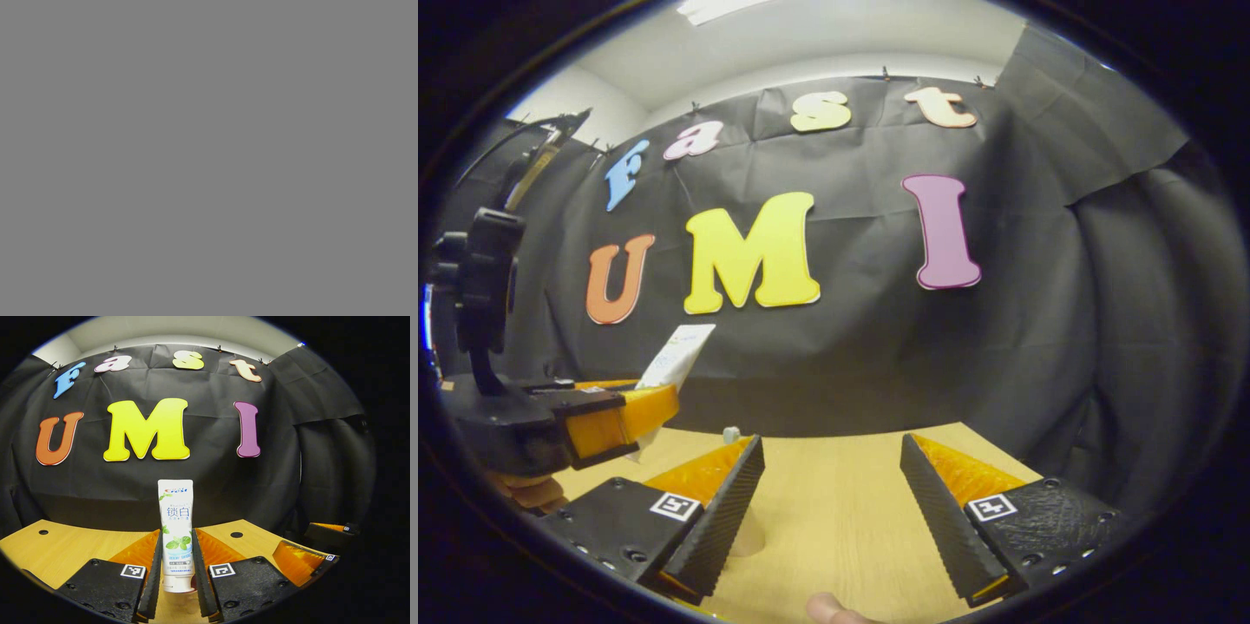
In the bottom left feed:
- For this image, is the camera closer to the point at (142,421) or not, when compared with the toothpaste tube at (176,530)?
- nope
- For this image, is the camera closer to the point at (226,558) or not, when compared with the point at (159,437)?
- yep
- For this image, is the camera closer to the point at (178,552) or not, when compared with the point at (265,438)?
- yep
- The point at (219,463) is how far from the camera?
- Its depth is about 55.9 cm.
- How far away from the viewer does the point at (87,442) sit?
- About 37.0 cm from the camera.
- how far the toothpaste tube at (176,530) from the point at (159,437)
- My estimate is 44.3 cm.
- Distance, the point at (178,552) to the point at (226,558)?
- Approximately 4.4 cm.
